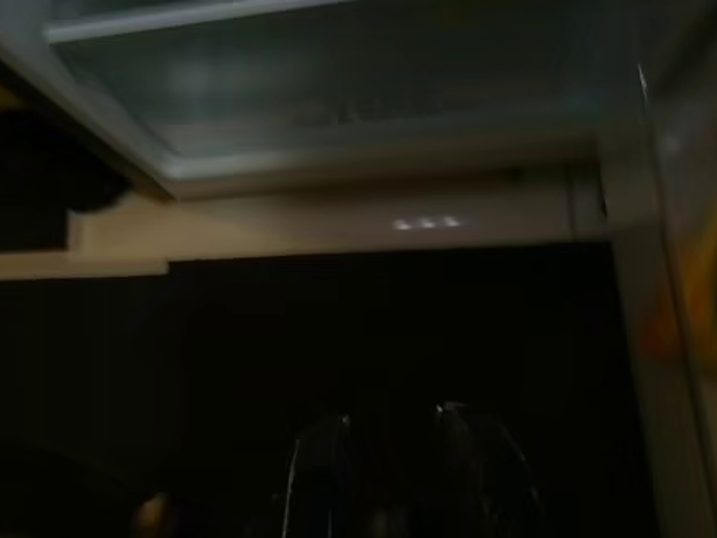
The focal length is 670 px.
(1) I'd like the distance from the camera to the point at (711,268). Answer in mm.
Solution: It's about 312 mm away.
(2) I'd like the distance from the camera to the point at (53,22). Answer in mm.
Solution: It's about 341 mm away.
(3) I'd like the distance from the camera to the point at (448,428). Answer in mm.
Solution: It's about 96 mm away.
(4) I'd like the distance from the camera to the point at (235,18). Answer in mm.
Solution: It's about 330 mm away.
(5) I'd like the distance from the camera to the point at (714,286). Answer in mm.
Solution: It's about 308 mm away.
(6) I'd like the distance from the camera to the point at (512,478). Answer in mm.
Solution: It's about 80 mm away.
